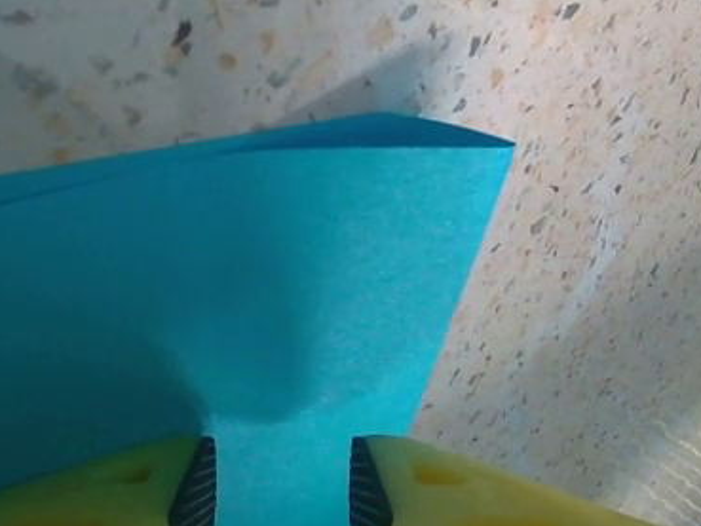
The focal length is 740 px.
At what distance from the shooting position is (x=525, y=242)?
5.15 inches

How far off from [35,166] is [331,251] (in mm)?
39

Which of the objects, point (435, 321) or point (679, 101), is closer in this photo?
point (435, 321)

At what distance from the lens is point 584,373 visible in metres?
0.19

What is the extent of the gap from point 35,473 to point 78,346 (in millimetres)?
15

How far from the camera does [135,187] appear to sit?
65 millimetres

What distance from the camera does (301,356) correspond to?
9.6 cm

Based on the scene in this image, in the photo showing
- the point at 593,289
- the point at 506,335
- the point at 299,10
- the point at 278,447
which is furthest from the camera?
the point at 593,289

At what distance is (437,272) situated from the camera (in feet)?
0.35

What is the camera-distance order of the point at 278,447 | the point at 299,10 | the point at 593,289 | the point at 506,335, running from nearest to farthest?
the point at 299,10 → the point at 278,447 → the point at 506,335 → the point at 593,289

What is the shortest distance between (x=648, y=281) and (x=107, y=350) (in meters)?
0.15

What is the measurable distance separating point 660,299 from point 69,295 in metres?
0.18

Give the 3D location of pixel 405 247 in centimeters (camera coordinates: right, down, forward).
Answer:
(0.7, -0.2, 9.9)

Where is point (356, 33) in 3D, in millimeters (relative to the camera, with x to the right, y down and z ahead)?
(1, -24, 77)

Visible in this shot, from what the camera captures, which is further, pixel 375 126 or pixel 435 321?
pixel 435 321

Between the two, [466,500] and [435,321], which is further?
[435,321]

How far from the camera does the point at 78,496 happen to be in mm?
70

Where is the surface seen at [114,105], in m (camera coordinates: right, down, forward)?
(-0.020, -0.013, 0.061)

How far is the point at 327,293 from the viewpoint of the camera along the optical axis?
0.09 meters

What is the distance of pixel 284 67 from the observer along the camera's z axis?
2.85 inches

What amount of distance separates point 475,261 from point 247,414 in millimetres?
47

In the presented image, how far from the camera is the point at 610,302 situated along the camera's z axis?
0.18 meters
